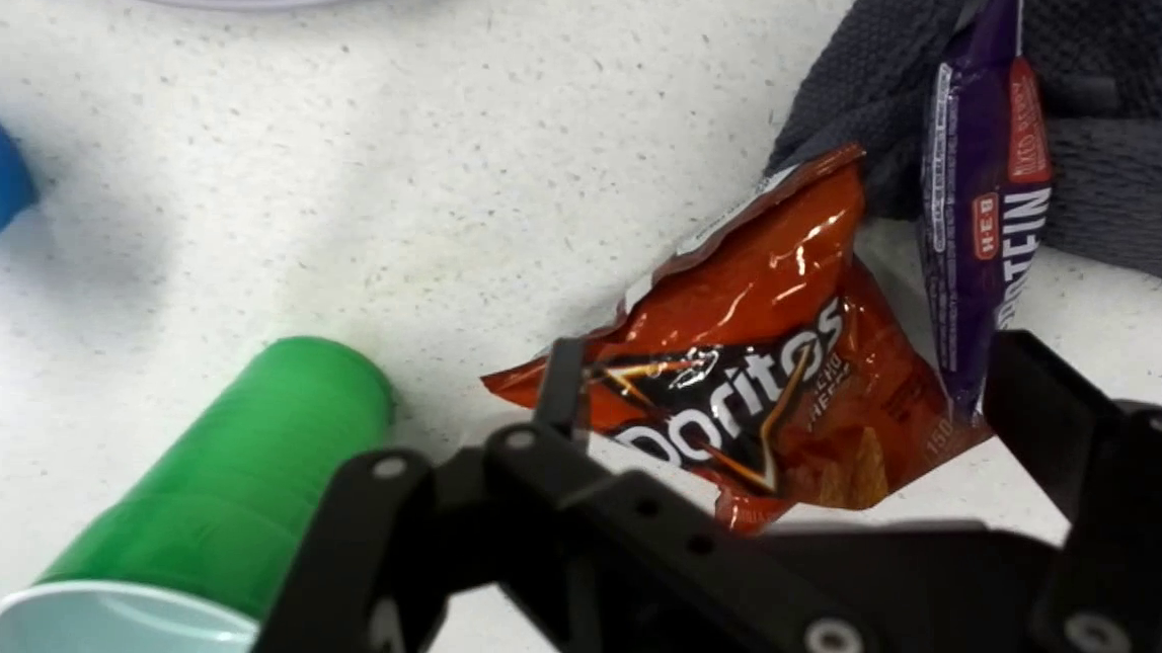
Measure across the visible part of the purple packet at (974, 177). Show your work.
Physical size ~ 3.5 cm
Edge pixels: (921, 176), (1051, 179)
Size in the image = sqrt((1051 - 921)**2 + (179 - 176)**2) = 130 px
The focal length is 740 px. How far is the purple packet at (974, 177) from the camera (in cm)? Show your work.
Depth = focal length * physical size / size in the image = 740 * 3.5 / 130 = 19.9 cm
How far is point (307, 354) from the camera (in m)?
0.28
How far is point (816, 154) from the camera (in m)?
0.22
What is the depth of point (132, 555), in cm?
19.4
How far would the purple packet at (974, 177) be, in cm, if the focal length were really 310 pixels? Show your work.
Depth = focal length * physical size / size in the image = 310 * 3.5 / 130 = 8.3 cm
